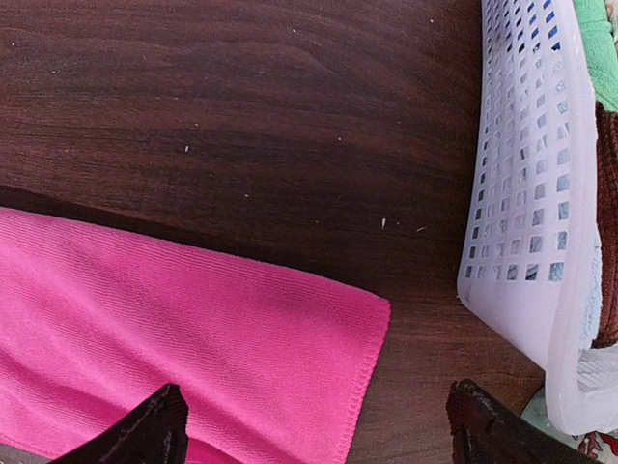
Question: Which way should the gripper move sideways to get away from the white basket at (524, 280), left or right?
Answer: left

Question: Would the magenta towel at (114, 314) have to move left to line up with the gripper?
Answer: nope

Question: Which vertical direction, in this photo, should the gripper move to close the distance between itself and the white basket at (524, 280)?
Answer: up

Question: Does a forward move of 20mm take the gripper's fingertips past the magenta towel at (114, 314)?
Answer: nope

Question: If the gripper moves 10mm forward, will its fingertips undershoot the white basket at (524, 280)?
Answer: yep

